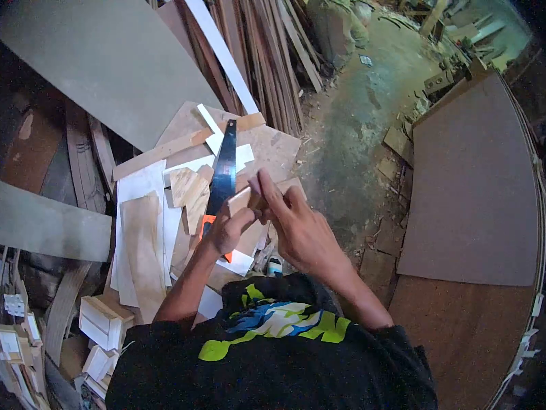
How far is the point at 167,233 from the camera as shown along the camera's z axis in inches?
26.29

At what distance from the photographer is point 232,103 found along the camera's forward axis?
1167 millimetres

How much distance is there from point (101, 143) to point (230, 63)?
70.5 cm

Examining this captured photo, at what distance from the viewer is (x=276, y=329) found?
0.286 meters

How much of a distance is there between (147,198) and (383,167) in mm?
1623

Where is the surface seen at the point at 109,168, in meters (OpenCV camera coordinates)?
(-0.672, -0.156, 0.664)

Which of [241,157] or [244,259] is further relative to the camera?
[241,157]

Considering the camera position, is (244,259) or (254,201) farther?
(244,259)

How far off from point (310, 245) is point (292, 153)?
555 millimetres

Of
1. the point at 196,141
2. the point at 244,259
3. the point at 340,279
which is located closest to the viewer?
the point at 340,279

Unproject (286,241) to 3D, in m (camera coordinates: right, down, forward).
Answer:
(0.017, 0.048, 0.273)

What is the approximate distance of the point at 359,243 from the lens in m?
1.441

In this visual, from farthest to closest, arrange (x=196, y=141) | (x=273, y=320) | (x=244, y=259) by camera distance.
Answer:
(x=196, y=141) > (x=244, y=259) > (x=273, y=320)

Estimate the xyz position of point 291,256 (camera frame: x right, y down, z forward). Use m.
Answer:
(0.026, 0.069, 0.276)

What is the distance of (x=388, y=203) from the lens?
4.768ft

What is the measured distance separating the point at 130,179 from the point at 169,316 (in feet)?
1.983

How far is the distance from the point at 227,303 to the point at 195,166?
0.480 meters

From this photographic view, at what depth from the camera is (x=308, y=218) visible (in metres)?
0.275

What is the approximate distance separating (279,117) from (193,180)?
2.936 ft

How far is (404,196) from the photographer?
1.451 metres

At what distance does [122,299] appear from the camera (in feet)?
1.858

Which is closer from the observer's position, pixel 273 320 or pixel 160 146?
pixel 273 320

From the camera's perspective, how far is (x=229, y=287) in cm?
59.6
